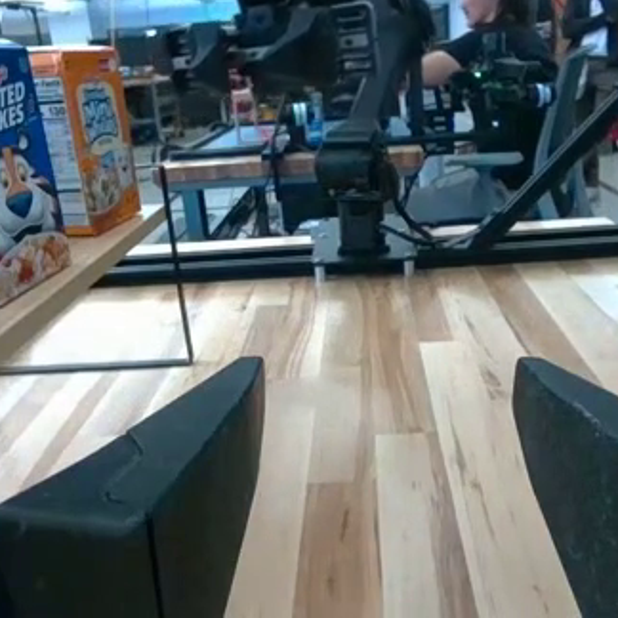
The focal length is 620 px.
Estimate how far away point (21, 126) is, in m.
0.32
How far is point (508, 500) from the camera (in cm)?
36.0
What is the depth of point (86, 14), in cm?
388.1
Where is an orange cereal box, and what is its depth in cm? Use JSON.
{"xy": [81, 100], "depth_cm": 40.2}
